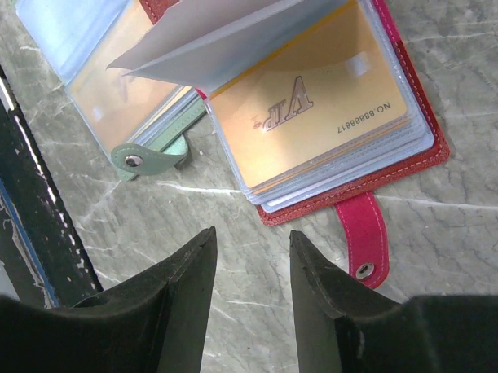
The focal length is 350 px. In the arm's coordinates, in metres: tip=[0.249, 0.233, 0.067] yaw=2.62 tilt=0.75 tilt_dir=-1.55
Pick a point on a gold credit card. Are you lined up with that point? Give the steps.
Gold credit card: at (317, 98)
Going straight down, the gripper lands at: (293, 208)
Error right in the picture ~ 0.015 m
Error up in the picture ~ 0.057 m
Picture right, in the arm's axes = (cos(yaw), sin(yaw)) = (cos(2.62), sin(2.62)) = (-0.867, 0.498)
Picture up, in the arm's axes = (-sin(yaw), cos(yaw)) = (-0.498, -0.867)
Move = error right * picture right + error up * picture up = 0.015 * (-0.867, 0.498) + 0.057 * (-0.498, -0.867) = (-0.041, -0.042) m
Goal = tip + move = (0.249, 0.233) + (-0.041, -0.042) = (0.208, 0.191) m
Distance to move = sqrt((-0.041)**2 + (-0.042)**2) = 0.059 m
Lined up (within 0.02 m)? 0.059 >= 0.02, so no
